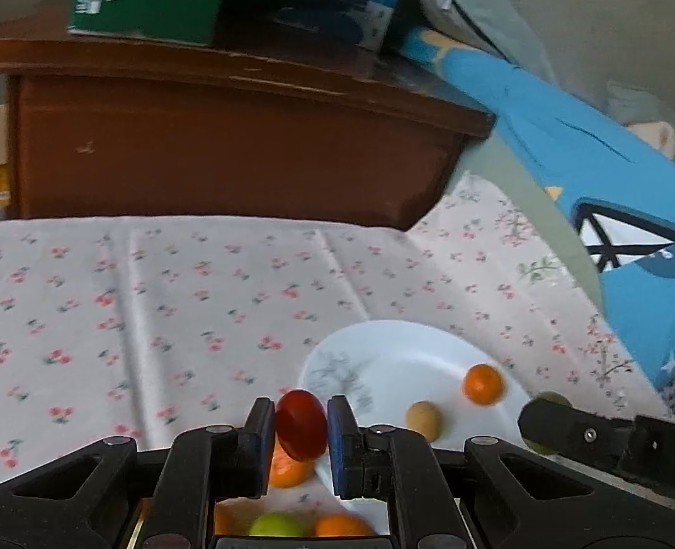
Let me know the depth of the cherry-print cloth at (53, 314). Give it in centimeters. Tell me briefly.
Close to 29.5 centimetres.
Let me know the depth of the brown wooden cabinet at (230, 144). Give it in centimeters. Tell me briefly.
Close to 40.5 centimetres.
Let me know the depth of the small red tomato at (300, 424). Give it in centimeters. Tell me briefly.
Close to 14.5 centimetres.
Let me know the depth of the green fruit at (277, 525). Give it in centimeters. Tell me briefly.
Close to 21.3 centimetres.
